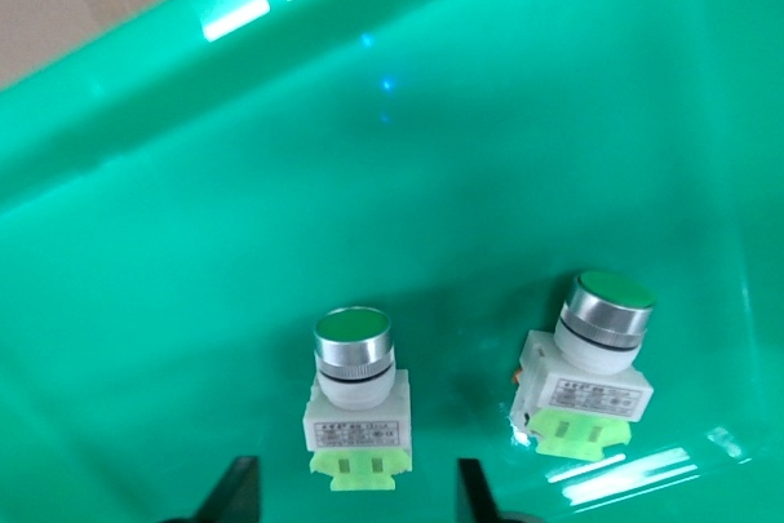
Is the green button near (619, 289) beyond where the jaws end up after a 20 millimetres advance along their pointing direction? No
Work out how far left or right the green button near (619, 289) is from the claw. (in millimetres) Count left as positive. -87
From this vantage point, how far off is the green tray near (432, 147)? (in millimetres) 163
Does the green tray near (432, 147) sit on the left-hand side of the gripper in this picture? No
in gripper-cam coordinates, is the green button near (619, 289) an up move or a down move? up
